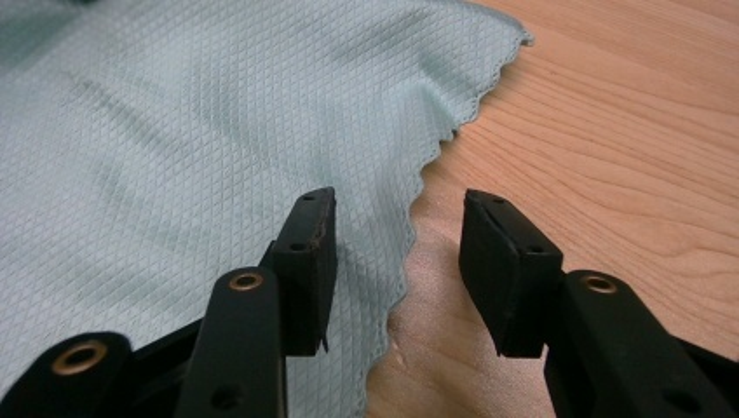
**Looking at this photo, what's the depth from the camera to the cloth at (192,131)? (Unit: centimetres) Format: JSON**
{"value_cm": 11.9}

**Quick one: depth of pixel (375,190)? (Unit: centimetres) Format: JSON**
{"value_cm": 10.7}

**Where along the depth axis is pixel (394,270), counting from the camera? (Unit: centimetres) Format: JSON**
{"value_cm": 9.6}

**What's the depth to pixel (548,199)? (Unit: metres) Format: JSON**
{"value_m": 0.121}

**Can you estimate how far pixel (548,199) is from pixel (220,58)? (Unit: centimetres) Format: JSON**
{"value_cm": 12.5}

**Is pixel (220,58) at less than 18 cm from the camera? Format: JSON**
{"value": true}

